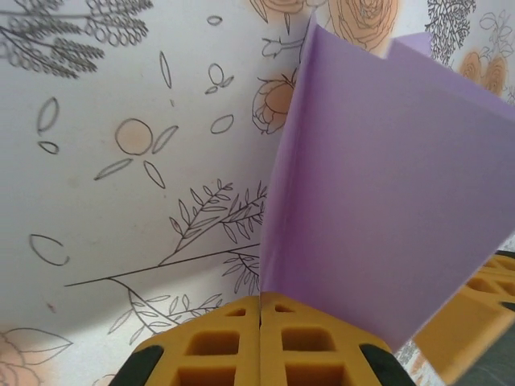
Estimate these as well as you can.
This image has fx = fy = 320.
to point at the purple wing at (387, 202) how must the gripper move in left right and up down
I need it in inches. The horizontal and vertical correction to target the purple wing at (387, 202) is 1.1 inches to the right and 1.5 inches up.
